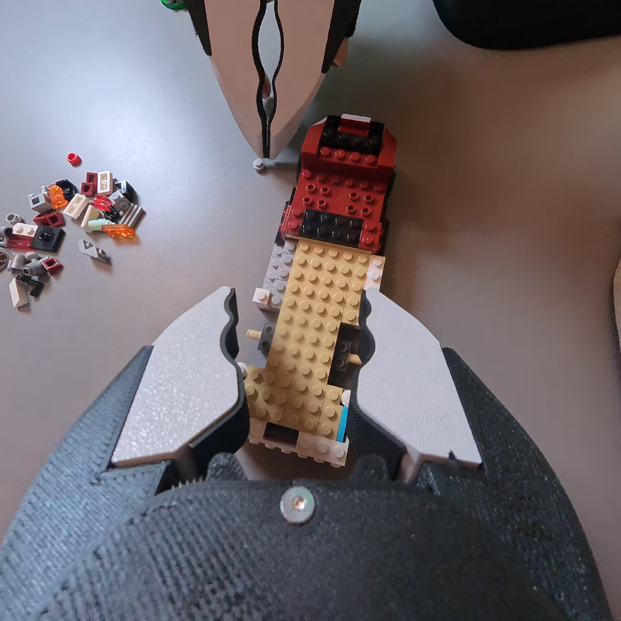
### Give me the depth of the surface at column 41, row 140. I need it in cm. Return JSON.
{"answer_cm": 20.0}

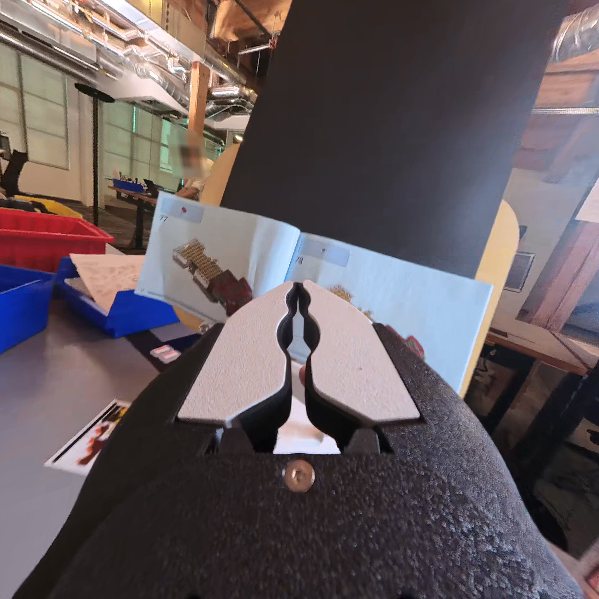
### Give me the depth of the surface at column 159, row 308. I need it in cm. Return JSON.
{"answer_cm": 53.1}

